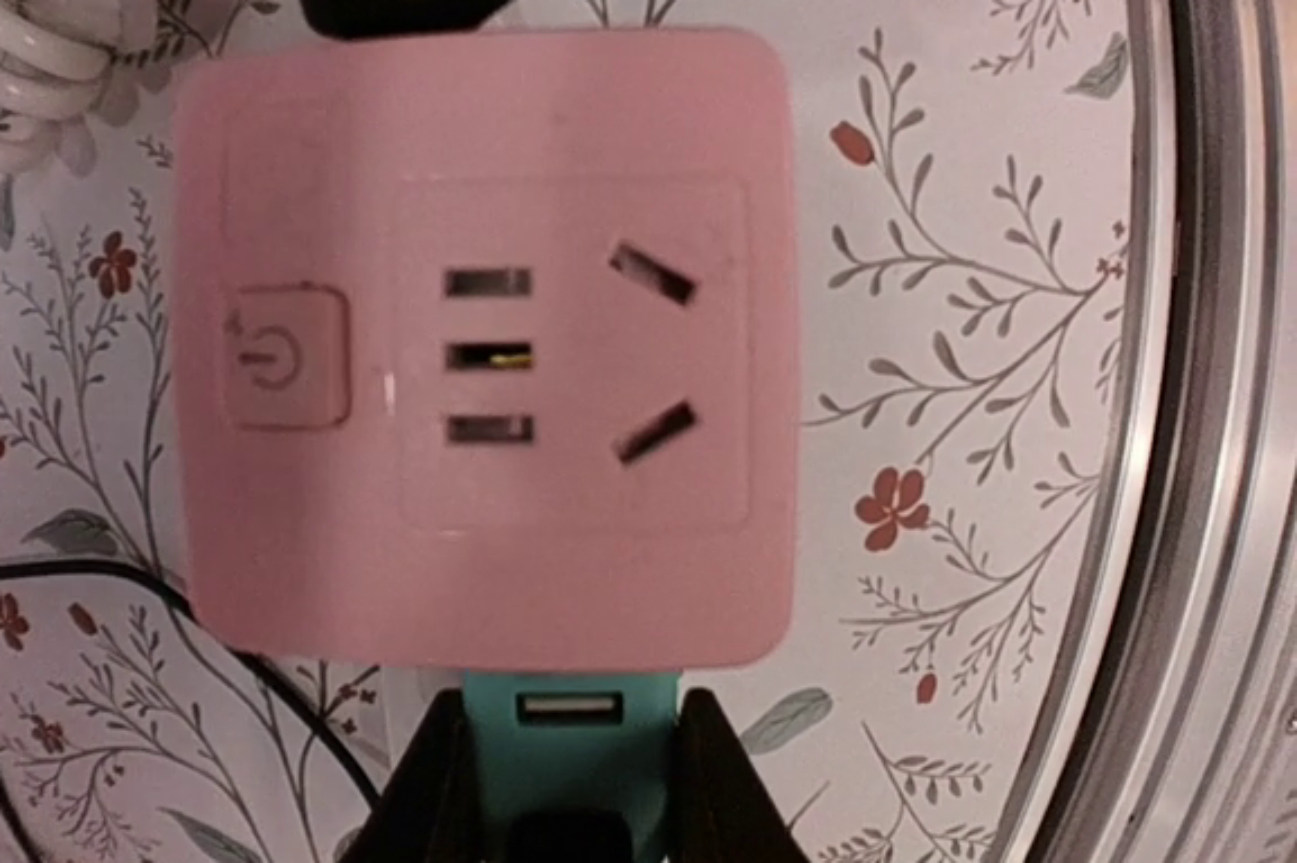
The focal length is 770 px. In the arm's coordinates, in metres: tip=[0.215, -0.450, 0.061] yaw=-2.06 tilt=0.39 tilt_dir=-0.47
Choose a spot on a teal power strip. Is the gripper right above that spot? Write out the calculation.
Teal power strip: at (565, 742)
Spot straight below the gripper: (573, 729)
Gap right in the image ≈ -0.001 m
Gap up in the image ≈ 0.005 m
Image right, in the arm's axes = (cos(yaw), sin(yaw)) = (cos(-2.06), sin(-2.06)) = (-0.470, -0.883)
Image up, in the arm's axes = (-sin(yaw), cos(yaw)) = (0.883, -0.470)
Move = gap right · image right + gap up · image up = -0.001 · (-0.470, -0.883) + 0.005 · (0.883, -0.470) = (0.005, -0.001) m
Target = tip + move = (0.215, -0.450) + (0.005, -0.001) = (0.220, -0.451) m
Length of the move = √(0.005² + (-0.001)²) = 0.005 m
Lined up (within 0.02 m)? 0.005 < 0.02, so yes
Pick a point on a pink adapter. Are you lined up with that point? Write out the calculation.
Pink adapter: at (484, 282)
Spot straight below the gripper: (573, 729)
Gap right in the image ≈ -0.007 m
Gap up in the image ≈ 0.058 m
Image right, in the arm's axes = (cos(yaw), sin(yaw)) = (cos(-2.06), sin(-2.06)) = (-0.470, -0.883)
Image up, in the arm's axes = (-sin(yaw), cos(yaw)) = (0.883, -0.470)
Move = gap right · image right + gap up · image up = -0.007 · (-0.470, -0.883) + 0.058 · (0.883, -0.470) = (0.055, -0.021) m
Target = tip + move = (0.215, -0.450) + (0.055, -0.021) = (0.270, -0.471) m
Length of the move = √(0.055² + (-0.021)²) = 0.059 m
Lined up (within 0.02 m)? 0.059 ≥ 0.02, so no
